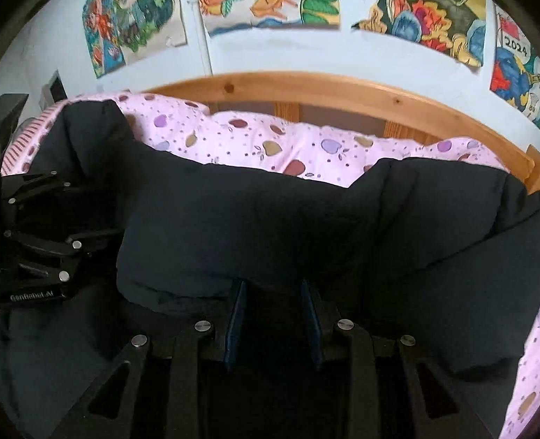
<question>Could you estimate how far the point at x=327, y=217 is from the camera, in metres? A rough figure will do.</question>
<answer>0.11 m</answer>
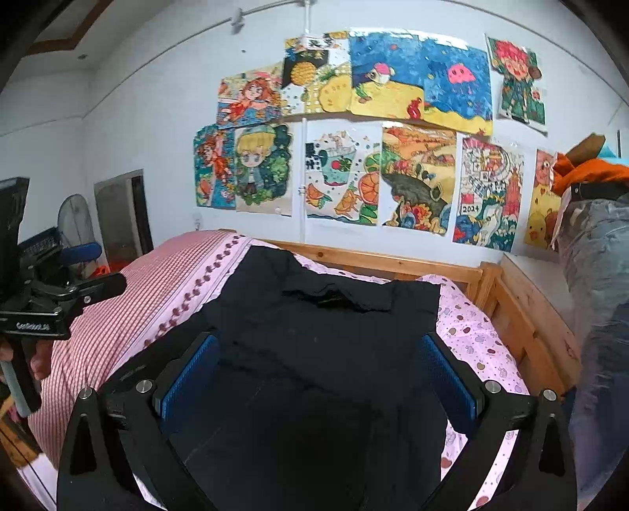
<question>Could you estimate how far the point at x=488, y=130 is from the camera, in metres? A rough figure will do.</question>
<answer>0.55 m</answer>
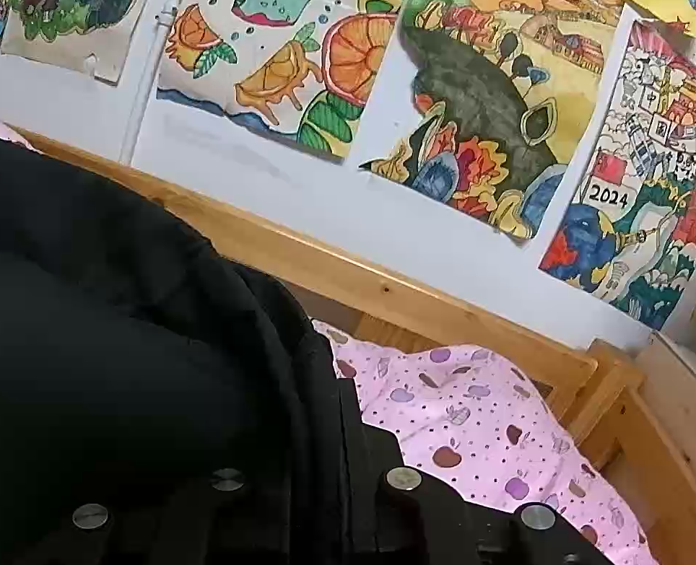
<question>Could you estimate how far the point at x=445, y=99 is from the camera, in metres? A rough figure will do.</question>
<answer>0.48 m</answer>
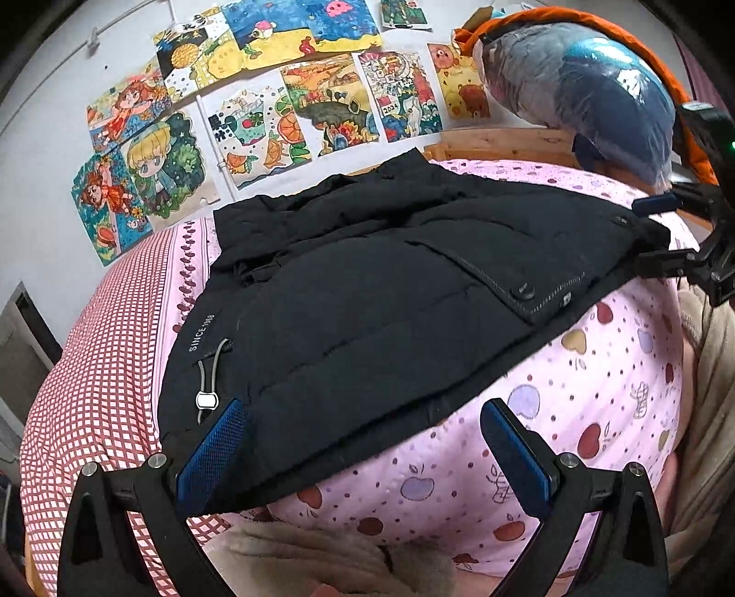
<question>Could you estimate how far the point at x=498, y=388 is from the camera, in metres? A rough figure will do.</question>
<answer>0.13 m</answer>
